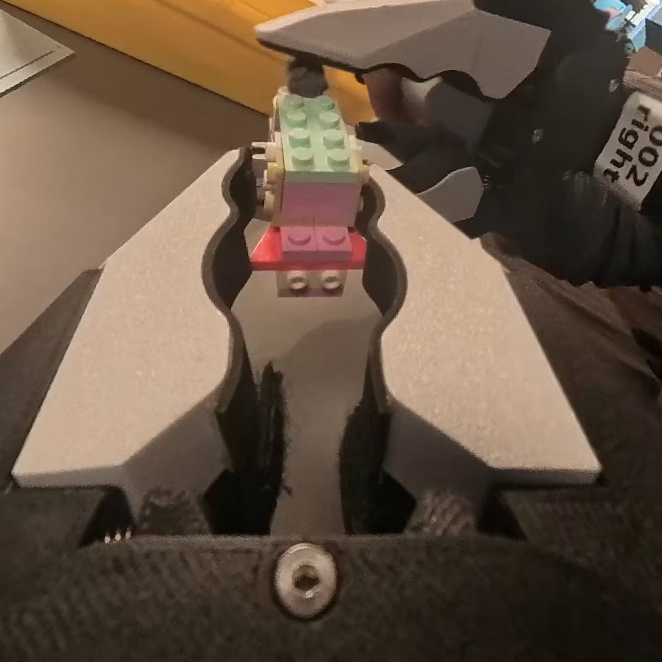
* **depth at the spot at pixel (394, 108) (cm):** 21.6
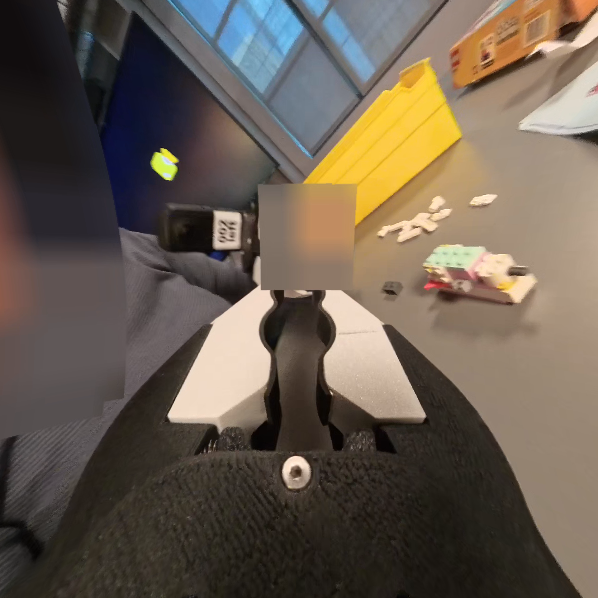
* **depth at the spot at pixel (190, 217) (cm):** 23.6
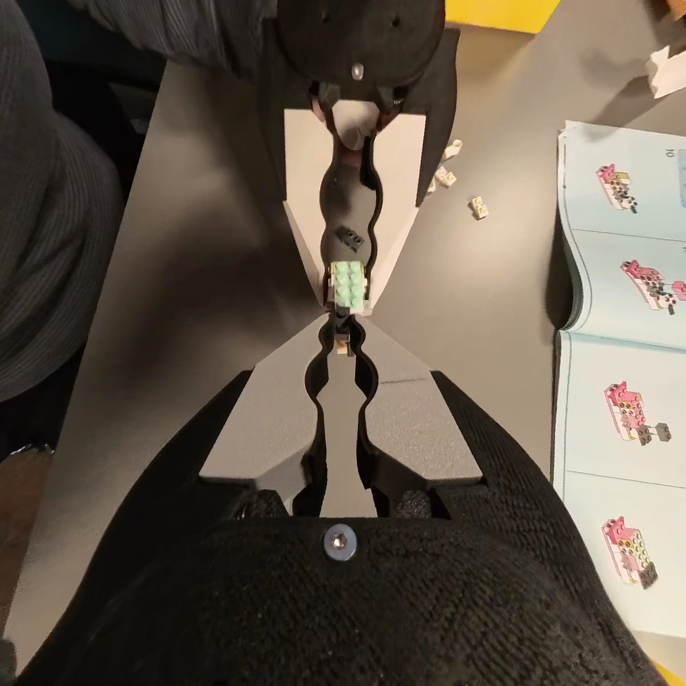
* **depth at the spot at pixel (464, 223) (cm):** 23.6
